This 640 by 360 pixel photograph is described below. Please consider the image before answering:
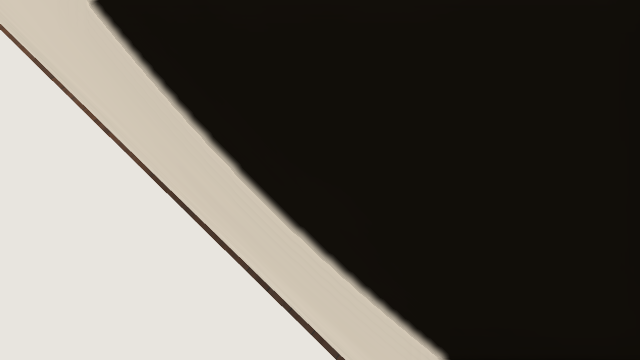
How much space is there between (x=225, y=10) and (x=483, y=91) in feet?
0.449

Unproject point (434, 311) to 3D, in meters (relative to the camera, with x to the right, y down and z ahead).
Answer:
(0.104, 0.119, 0.285)

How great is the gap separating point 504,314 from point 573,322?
0.047 metres

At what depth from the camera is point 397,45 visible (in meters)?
0.106

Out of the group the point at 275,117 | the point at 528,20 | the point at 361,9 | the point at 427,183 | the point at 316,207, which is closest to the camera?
the point at 528,20

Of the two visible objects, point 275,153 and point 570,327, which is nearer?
point 570,327

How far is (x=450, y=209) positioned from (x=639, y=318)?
0.251 feet

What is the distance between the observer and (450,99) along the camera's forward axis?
10.7 centimetres

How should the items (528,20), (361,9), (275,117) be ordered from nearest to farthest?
(528,20)
(361,9)
(275,117)

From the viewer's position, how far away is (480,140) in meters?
0.111

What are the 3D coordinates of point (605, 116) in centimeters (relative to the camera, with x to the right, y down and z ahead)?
(7.1, -1.6, 7.8)

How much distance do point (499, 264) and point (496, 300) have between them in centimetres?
4.4

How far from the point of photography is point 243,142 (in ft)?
1.068

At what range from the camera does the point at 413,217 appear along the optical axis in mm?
185

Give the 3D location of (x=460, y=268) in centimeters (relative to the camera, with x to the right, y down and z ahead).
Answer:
(8.5, 5.3, 19.0)

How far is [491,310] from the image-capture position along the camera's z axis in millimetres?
202

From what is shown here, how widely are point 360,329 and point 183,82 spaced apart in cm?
34.1

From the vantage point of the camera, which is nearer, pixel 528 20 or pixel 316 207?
pixel 528 20

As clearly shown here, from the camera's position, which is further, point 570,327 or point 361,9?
point 570,327

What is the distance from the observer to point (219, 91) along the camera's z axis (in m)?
0.264

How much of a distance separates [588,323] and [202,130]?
418 millimetres

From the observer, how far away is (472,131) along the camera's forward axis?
110 millimetres

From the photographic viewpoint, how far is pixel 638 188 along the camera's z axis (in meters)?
0.085
